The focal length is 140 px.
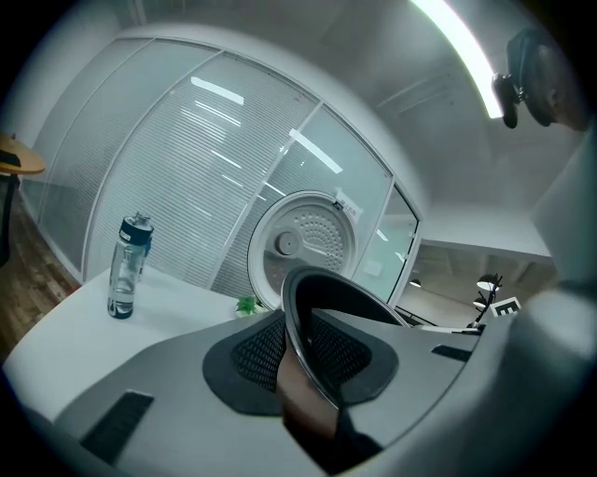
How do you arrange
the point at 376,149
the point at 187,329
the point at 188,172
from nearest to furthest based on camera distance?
1. the point at 187,329
2. the point at 188,172
3. the point at 376,149

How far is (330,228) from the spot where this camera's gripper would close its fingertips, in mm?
225

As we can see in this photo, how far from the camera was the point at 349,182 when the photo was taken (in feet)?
3.74

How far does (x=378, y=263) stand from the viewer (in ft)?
5.07

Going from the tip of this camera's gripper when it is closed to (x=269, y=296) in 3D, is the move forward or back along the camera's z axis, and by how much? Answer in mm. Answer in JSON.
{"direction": "forward", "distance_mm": 136}

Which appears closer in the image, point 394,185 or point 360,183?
point 360,183

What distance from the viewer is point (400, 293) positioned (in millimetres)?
1616

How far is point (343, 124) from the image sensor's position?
3.504 ft

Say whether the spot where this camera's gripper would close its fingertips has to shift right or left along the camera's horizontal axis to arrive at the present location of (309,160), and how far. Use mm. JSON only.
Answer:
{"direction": "right", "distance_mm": 88}

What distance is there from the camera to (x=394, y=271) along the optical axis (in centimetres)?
167.8

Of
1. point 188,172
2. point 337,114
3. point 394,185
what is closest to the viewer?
point 188,172

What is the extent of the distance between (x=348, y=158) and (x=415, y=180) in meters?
1.27

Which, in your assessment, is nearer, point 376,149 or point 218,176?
point 218,176

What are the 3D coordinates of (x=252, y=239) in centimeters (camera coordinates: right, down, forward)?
(-7.0, -0.1, 21.7)

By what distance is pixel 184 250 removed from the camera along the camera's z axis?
0.75m

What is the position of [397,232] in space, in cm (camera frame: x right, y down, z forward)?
(132.0, -10.3, 161.4)

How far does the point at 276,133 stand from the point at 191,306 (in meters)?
1.13

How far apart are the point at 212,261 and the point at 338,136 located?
1.41 metres

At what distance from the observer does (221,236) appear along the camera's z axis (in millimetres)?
831

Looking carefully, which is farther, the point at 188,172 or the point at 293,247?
the point at 188,172

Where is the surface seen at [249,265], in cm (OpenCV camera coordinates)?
(-7.5, 3.9, 21.6)

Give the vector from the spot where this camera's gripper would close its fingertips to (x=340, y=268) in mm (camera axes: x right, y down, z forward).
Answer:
(99, 17, 227)

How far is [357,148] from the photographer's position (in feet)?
3.77

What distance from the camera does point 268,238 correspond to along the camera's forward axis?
0.787ft

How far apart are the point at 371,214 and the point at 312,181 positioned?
699mm

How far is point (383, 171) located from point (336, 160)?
0.65m

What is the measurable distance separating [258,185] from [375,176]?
45.20 inches
